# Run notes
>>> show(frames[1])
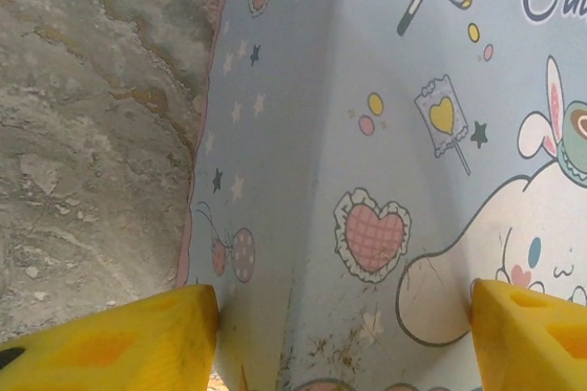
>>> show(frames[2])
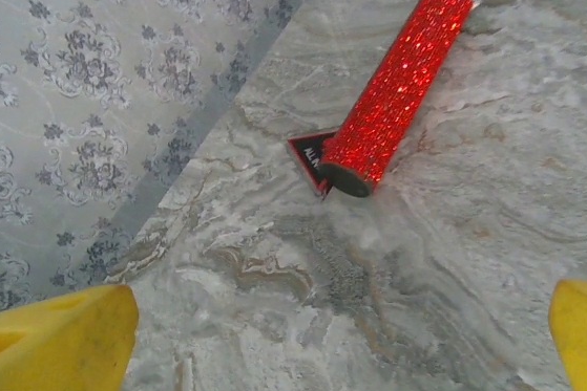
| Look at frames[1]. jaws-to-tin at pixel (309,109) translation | Left 1 centimetre, up 5 centimetres, forward 0 centimetres |
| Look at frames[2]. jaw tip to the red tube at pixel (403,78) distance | 21 centimetres |
